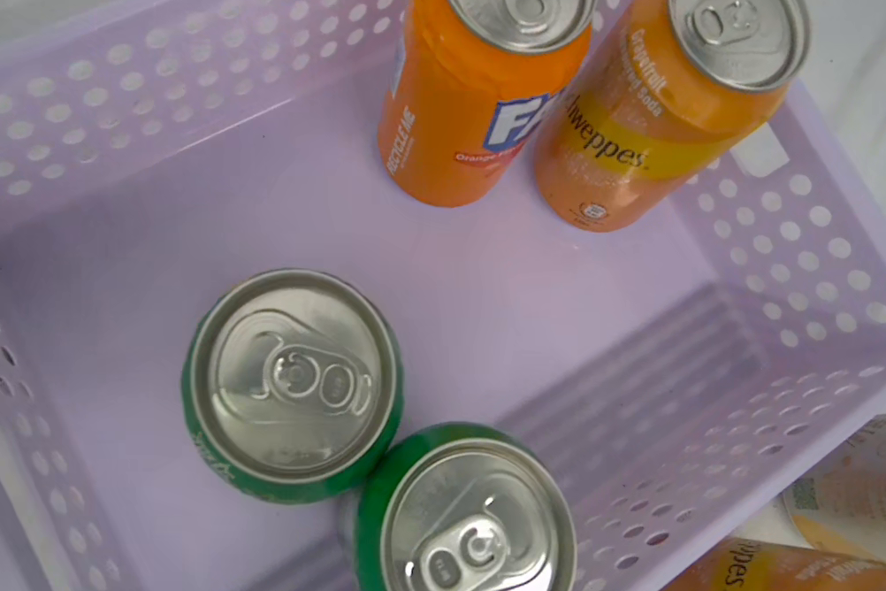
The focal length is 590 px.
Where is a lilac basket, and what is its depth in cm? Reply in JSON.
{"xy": [42, 203], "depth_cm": 25.0}
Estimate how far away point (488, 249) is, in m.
0.290
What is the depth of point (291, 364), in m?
0.163
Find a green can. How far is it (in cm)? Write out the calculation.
Pixel: (290, 373)
Edges: (181, 386), (401, 386)
Size in the image = 401 − 181 = 220 px
Real size ≈ 6.0 cm
Distance = focal length × real size ÷ size in the image = 590 × 6.0 ÷ 220 = 16.1 cm
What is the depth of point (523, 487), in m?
0.164
